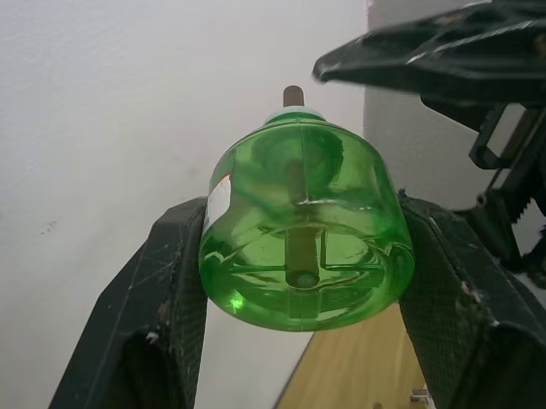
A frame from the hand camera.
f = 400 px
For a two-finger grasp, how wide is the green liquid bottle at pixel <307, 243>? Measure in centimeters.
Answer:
Around 4.7 centimeters across.
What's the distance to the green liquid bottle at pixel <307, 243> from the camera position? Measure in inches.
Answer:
2.9 inches from the camera.
